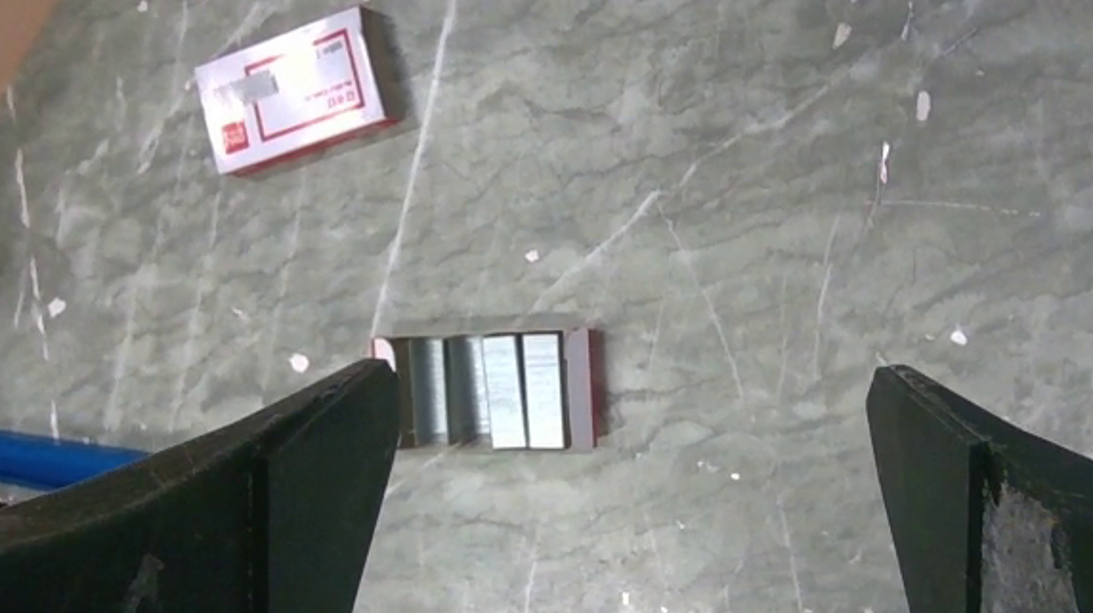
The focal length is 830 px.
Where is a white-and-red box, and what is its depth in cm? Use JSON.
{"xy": [302, 88], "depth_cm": 27.7}
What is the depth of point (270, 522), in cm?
10.1
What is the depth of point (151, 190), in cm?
30.7
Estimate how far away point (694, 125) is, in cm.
25.6
